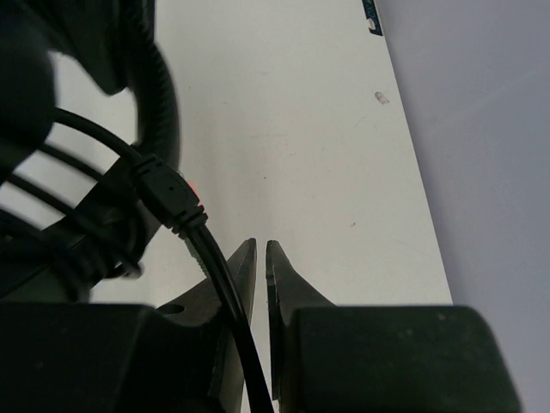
Operator: From the spot at (250, 127), how far is the spot at (491, 312)? (Unit: millimeters) Format: JSON
Robot: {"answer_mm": 452}
Operator: Along the viewing direction, how far away is the spot at (332, 246)? (Unit: millimeters) Format: JSON
Robot: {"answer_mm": 483}
Operator: How far from the spot at (389, 65) is the spot at (167, 138)? (Unit: millimeters) Format: JSON
Robot: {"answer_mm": 670}
Operator: What distance is the spot at (452, 297) from the camera at? (Unit: millimeters) Format: JSON
Robot: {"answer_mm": 556}
Operator: Seen from the camera, which is farther off, the spot at (167, 138) or the spot at (389, 65)? Format: JSON
Robot: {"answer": "spot at (389, 65)"}
Operator: Find the distance between the spot at (250, 127) and the camera. (Unit: millimeters) Format: JSON
Robot: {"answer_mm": 488}
Operator: what depth is the spot at (513, 262) at
(Unit: millimeters) Format: JSON
Robot: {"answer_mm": 471}
Operator: What's the range from the camera to the spot at (491, 312)? (Unit: millimeters) Format: JSON
Robot: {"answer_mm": 499}
